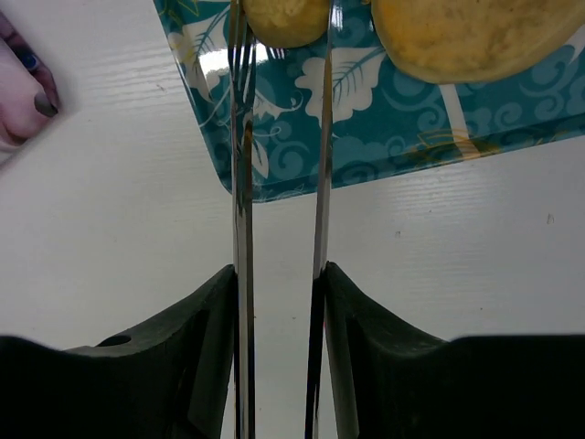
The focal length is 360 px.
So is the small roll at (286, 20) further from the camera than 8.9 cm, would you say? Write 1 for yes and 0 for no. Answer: 1
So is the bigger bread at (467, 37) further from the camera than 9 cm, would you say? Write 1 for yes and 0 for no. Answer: 1
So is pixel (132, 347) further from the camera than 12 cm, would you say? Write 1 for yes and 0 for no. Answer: 0
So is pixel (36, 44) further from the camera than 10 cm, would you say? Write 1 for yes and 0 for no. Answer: 1
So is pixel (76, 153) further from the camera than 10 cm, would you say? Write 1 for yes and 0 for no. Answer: 1
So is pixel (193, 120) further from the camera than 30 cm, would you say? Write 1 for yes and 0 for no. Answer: 0
